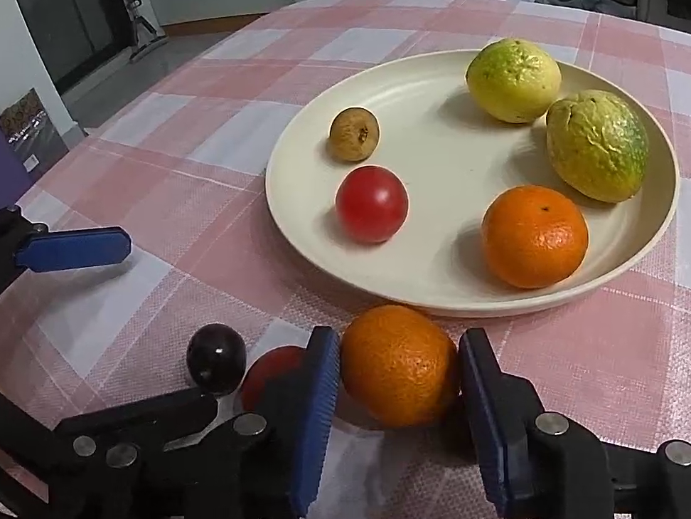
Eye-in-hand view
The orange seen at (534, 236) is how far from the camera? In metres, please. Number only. 0.144
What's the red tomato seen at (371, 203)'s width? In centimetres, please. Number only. 3.1
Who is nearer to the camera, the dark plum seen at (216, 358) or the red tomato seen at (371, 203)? dark plum
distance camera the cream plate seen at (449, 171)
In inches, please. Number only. 8.6
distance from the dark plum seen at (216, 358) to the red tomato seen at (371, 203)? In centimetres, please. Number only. 8.4
